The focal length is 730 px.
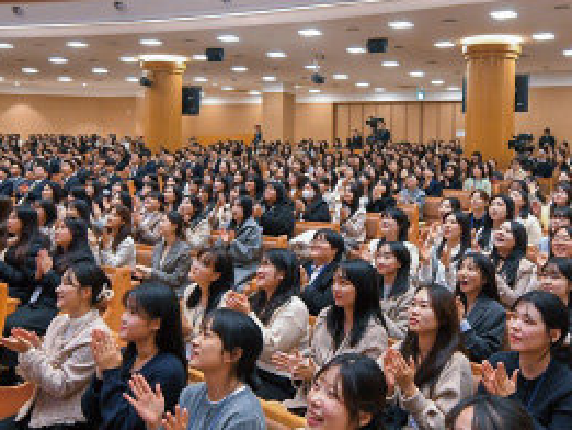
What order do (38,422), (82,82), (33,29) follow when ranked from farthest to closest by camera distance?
(82,82) → (33,29) → (38,422)

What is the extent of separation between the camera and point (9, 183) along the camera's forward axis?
36.1ft

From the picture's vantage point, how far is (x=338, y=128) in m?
29.2

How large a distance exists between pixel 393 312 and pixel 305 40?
11039mm

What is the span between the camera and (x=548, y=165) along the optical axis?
470 inches

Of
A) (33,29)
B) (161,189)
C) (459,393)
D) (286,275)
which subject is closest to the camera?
(459,393)

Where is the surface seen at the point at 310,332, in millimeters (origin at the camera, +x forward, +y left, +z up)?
(3926, -136, -620)

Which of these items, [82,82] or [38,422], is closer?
[38,422]

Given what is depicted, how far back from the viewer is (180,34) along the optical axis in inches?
554

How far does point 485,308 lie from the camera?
147 inches

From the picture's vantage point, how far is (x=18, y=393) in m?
3.88

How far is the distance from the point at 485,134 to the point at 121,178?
6.33 metres

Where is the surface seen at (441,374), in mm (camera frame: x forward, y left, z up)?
(2837, -610, -614)

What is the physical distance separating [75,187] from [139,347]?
23.4 feet

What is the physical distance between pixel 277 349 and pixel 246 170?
29.1ft

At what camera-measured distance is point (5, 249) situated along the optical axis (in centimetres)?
661

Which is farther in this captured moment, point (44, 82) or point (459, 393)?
point (44, 82)

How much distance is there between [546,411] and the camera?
2.56 meters

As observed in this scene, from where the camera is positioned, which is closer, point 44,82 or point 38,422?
point 38,422

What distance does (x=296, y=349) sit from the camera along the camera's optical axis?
12.7ft

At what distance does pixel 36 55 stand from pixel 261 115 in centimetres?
1162

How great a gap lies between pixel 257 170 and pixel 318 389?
33.0 ft

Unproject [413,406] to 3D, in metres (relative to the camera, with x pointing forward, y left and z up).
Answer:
(2.59, -0.45, -0.67)
